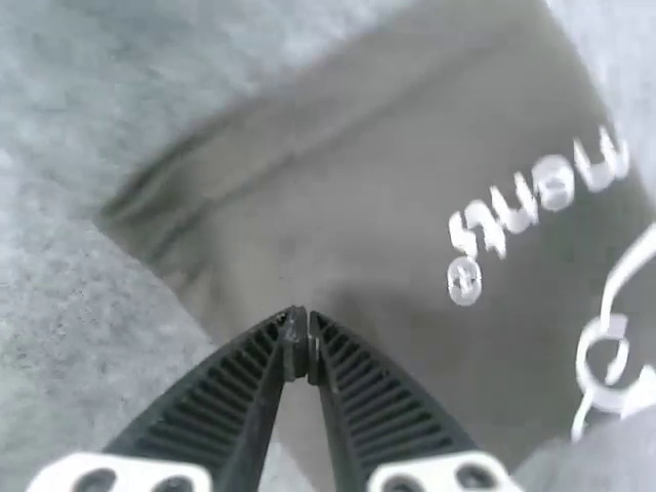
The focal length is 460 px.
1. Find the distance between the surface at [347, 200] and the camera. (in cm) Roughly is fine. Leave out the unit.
17
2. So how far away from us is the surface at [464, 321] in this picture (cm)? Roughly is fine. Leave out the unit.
17
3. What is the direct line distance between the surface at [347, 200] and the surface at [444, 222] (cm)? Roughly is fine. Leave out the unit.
4
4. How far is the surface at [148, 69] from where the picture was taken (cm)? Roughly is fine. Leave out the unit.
16
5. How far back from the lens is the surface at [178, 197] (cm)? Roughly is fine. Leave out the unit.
16
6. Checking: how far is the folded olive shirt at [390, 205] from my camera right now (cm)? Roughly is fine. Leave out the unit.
16
